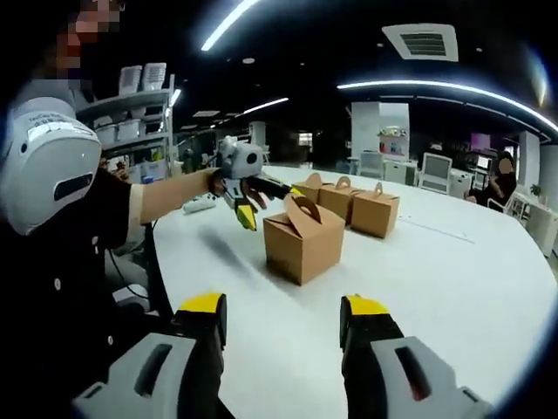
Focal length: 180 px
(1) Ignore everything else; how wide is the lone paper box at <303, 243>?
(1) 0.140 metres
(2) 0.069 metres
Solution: (1) 0.140 metres
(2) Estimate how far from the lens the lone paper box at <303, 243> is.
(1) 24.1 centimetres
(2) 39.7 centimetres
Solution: (1) 24.1 centimetres
